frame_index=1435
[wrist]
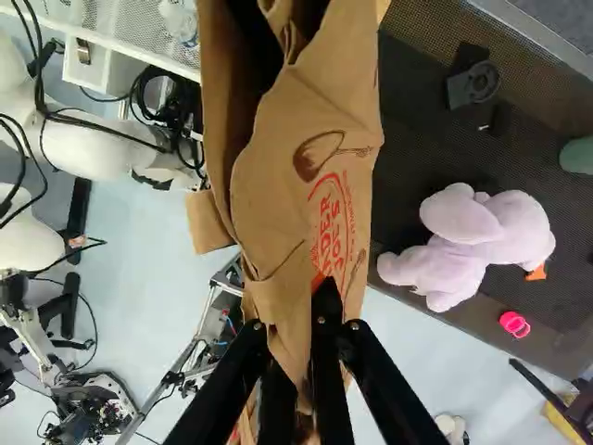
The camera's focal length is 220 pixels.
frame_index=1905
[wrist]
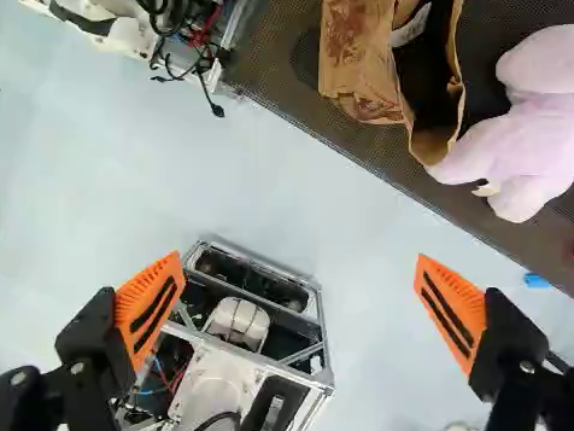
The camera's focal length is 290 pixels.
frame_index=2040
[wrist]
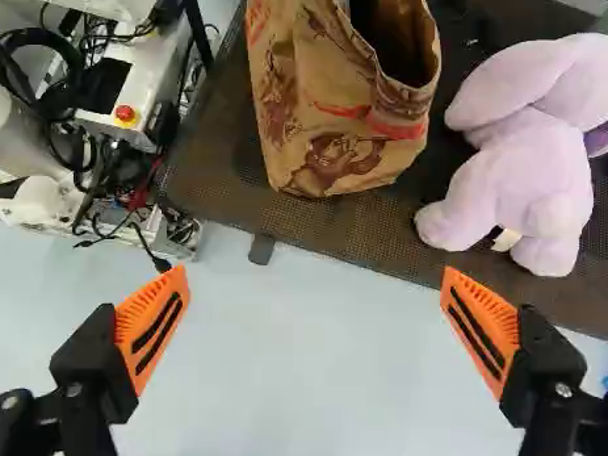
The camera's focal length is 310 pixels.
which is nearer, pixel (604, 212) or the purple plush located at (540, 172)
the purple plush located at (540, 172)

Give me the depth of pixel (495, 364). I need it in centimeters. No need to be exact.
roughly 13 cm

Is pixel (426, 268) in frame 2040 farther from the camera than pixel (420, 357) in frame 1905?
no

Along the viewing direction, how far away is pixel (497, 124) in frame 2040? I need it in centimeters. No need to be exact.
roughly 39 cm

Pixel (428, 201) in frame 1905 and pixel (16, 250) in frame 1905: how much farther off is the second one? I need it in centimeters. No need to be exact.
roughly 78 cm

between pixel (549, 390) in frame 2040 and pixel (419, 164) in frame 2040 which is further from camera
pixel (419, 164) in frame 2040

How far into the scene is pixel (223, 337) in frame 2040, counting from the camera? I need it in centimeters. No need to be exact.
roughly 101 cm

